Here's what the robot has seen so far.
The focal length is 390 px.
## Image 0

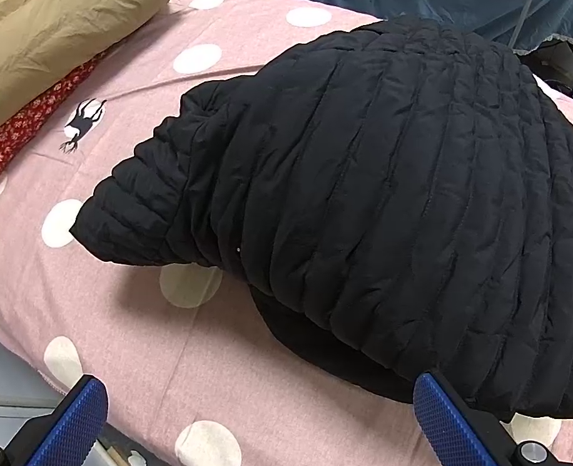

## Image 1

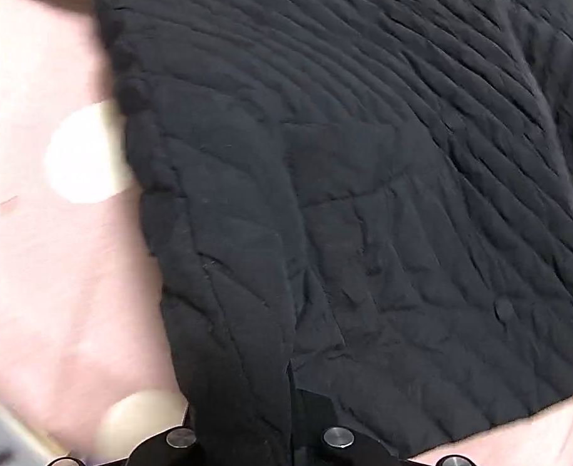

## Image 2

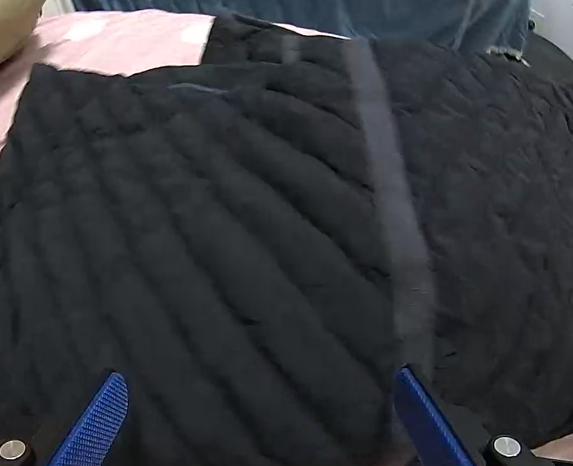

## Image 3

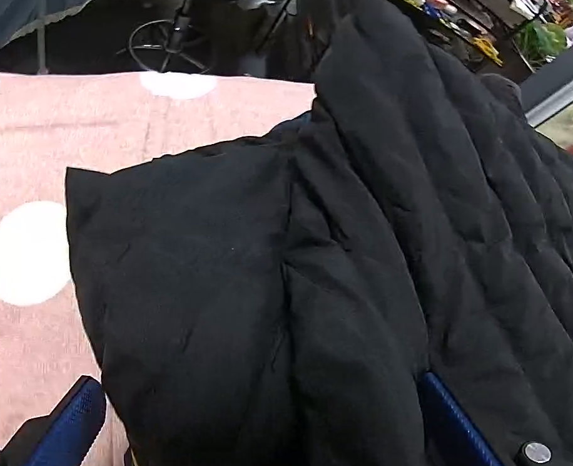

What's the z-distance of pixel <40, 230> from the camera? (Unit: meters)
0.212
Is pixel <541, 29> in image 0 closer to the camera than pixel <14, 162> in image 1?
nope
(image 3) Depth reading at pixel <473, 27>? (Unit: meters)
0.635
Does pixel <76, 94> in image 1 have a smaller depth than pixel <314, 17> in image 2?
yep
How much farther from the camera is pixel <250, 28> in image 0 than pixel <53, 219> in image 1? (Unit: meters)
0.370
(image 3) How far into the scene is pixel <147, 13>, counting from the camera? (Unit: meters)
1.154
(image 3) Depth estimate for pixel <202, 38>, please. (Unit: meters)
1.135
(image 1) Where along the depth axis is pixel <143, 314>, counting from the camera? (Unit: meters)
0.193
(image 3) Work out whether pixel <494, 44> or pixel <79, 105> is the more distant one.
pixel <494, 44>
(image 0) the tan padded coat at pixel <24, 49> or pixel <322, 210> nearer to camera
pixel <322, 210>
